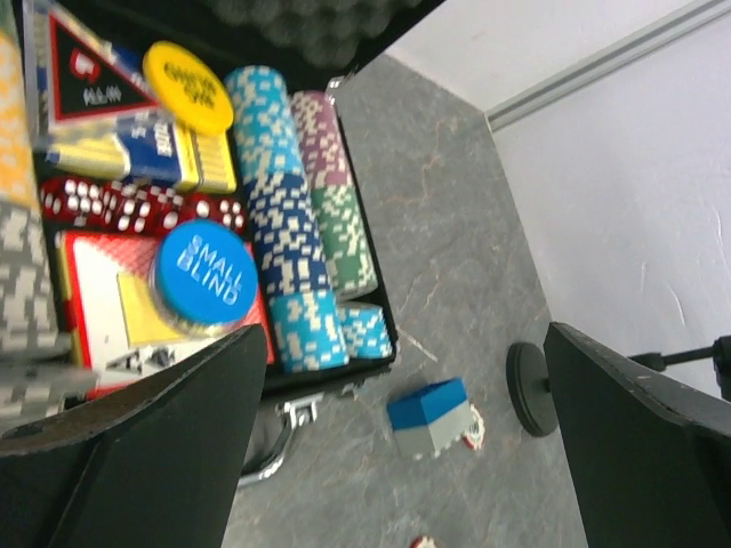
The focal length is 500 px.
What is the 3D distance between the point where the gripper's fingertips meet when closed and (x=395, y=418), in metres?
0.226

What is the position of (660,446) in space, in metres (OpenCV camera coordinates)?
(0.049, 0.029, 0.078)

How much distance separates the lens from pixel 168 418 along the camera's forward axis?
0.303 feet

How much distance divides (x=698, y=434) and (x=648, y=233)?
691 mm

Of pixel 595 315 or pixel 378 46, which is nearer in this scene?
pixel 378 46

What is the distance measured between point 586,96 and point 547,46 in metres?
0.125

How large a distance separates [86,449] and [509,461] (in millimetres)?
477

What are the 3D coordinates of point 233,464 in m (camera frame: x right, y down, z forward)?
(-0.032, 0.047, 0.124)

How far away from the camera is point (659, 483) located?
0.078 m

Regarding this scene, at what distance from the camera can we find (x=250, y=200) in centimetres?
28.4

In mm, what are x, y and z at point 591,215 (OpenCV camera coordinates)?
(335, -87, 704)

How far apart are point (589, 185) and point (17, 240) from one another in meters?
0.703

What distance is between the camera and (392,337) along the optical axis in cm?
33.3

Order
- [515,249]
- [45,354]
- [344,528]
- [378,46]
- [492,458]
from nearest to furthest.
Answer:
[45,354], [344,528], [378,46], [492,458], [515,249]

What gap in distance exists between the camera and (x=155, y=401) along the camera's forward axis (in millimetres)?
92

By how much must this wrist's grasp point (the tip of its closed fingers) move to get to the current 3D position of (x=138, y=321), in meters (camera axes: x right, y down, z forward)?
(-0.106, 0.001, 0.066)

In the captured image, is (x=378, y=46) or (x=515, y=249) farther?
(x=515, y=249)

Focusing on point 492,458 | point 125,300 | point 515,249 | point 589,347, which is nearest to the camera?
point 589,347

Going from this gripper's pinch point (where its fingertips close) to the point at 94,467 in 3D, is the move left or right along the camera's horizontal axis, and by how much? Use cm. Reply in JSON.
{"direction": "left", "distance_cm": 5.0}

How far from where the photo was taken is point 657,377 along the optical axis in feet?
0.312

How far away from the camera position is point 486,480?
435 mm

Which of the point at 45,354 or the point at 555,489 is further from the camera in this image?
the point at 555,489

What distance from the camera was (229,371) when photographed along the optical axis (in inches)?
4.81

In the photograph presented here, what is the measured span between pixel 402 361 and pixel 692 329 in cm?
47.4

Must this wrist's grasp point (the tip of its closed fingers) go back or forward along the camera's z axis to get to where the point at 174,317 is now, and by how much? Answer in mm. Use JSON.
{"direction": "forward", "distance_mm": 75}

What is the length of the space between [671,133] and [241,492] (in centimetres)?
68.4

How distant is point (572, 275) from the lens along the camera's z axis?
0.722m
